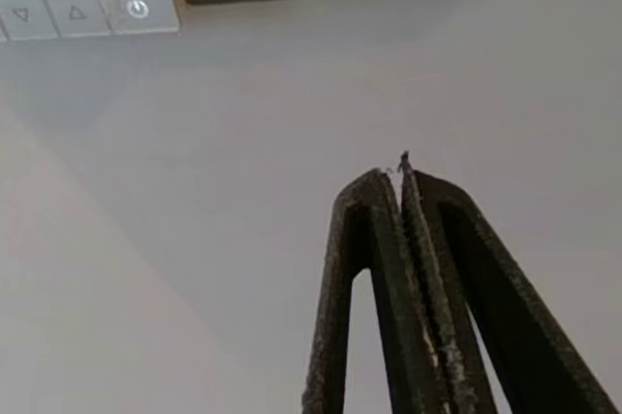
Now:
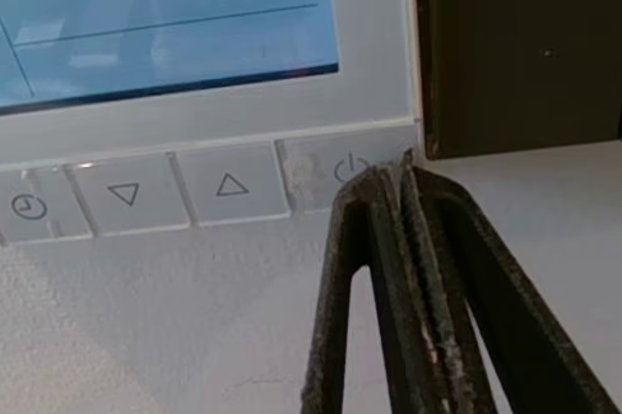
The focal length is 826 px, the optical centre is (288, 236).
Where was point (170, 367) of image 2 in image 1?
[64, 133]
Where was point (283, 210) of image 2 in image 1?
[105, 30]
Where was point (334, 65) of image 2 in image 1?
out of view
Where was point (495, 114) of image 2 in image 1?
out of view
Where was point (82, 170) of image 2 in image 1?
out of view
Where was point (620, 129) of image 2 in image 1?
out of view
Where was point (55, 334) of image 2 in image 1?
out of view
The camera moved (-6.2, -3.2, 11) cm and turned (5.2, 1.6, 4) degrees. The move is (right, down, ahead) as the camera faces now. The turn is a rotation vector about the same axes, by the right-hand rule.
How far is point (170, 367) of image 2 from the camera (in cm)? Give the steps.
In image 1: (64, 133)
Lens distortion: small
With the camera's turn undone = (64, 133) rotated by (-5.2, -1.6, -4) degrees = (36, 225)
Disparity in y = 225 − 367 = -142 px
Pixels from centre = 225 − 236 = -11 px
Depth = (focal length × move down − pixels from centre × move ahead) / disparity = (826 × (-3.2) − (-11) × 11) / (-142) = (-2643.2 − (-121)) / (-142) = -2522.2 / (-142) = 17.8 cm
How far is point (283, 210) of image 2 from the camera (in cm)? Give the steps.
In image 1: (105, 30)
Lens distortion: small
With the camera's turn undone = (105, 30) rotated by (-5.2, -1.6, -4) degrees = (73, 121)
Disparity in x = 73 − 283 = -210 px
Pixels from centre = 73 − 288 = -215 px
Depth = (focal length × move right − pixels from centre × move ahead) / disparity = (826 × (-6.2) − (-215) × 11) / (-210) = (-5121.2 − (-2365)) / (-210) = -2756.2 / (-210) = 13.1 cm
